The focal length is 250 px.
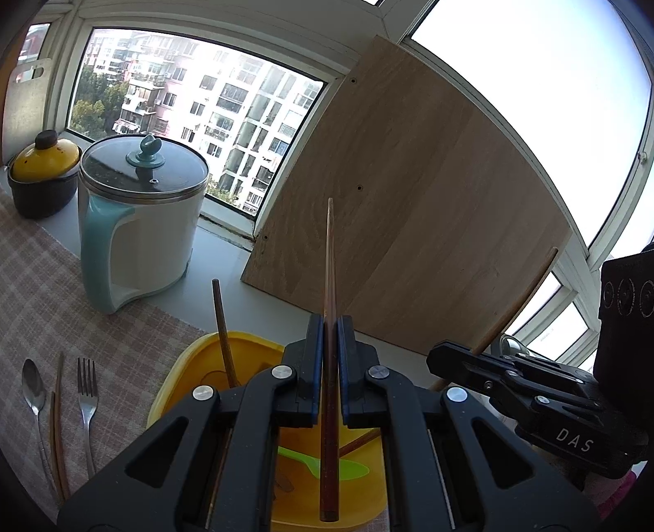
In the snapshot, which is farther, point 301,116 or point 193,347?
point 301,116

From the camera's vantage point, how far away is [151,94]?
1.063 ft

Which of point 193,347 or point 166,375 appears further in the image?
point 166,375

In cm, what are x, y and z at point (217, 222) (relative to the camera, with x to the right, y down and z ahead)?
(-20.5, -8.1, 43.8)

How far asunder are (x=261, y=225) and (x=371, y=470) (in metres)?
0.41

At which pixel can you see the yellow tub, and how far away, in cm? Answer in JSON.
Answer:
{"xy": [212, 348], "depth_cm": 14.0}

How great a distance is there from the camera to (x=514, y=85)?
304 mm

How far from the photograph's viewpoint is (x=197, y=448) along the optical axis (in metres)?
0.04

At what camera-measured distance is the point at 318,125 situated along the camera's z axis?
0.29m

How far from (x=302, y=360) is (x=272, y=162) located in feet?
1.34

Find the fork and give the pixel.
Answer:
(87,393)

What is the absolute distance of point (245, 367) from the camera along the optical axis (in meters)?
0.17

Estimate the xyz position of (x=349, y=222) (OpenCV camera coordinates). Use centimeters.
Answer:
(3.1, -5.9, 34.4)

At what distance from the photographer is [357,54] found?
0.26 meters

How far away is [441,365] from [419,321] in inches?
12.83

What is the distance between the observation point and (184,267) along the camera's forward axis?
0.31 metres

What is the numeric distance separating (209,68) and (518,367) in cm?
56.1

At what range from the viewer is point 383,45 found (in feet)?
0.76

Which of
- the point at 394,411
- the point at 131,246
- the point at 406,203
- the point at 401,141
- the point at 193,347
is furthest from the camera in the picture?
the point at 406,203
